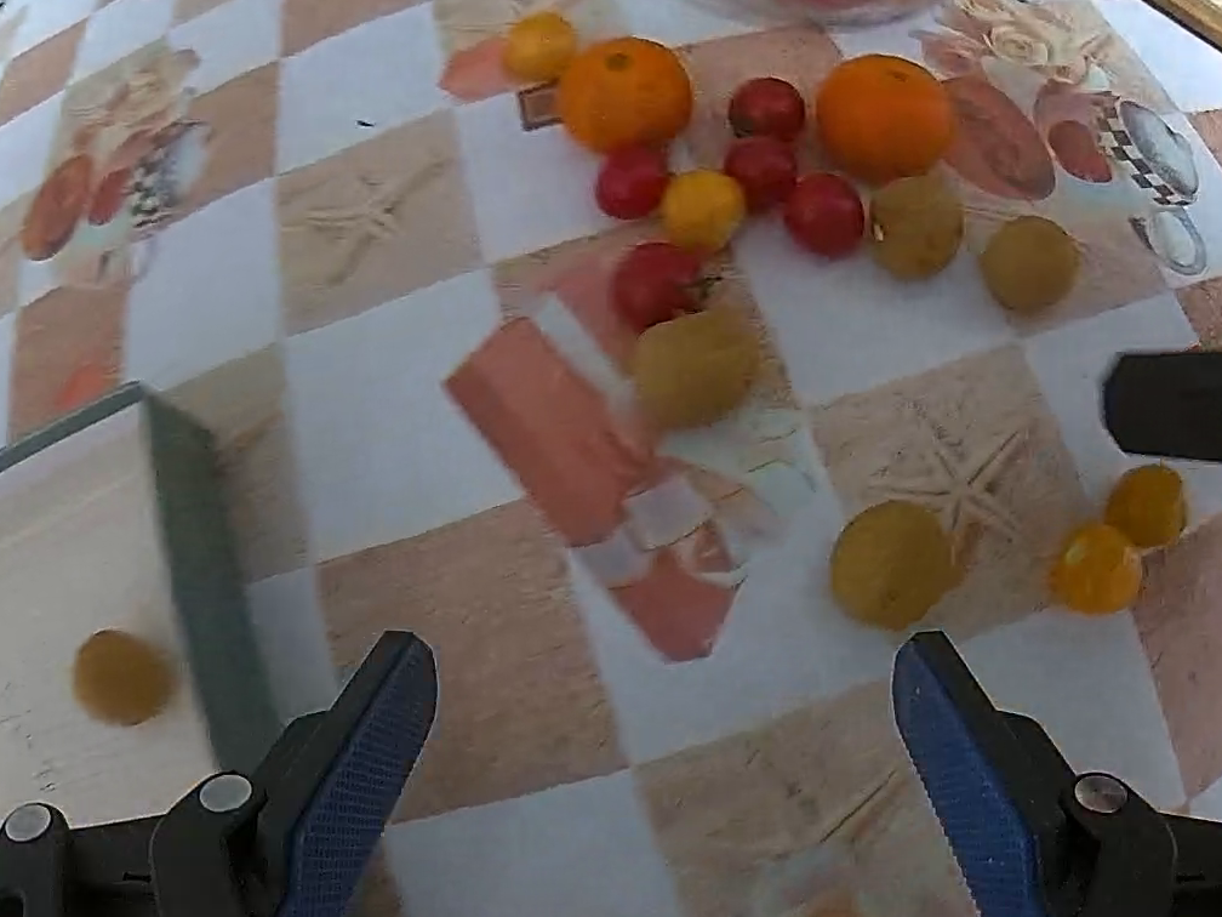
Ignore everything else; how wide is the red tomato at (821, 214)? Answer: 0.8 in
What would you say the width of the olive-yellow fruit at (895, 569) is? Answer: 1.1 in
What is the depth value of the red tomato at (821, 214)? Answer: 7.1 in
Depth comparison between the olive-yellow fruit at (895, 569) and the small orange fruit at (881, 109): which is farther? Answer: the small orange fruit
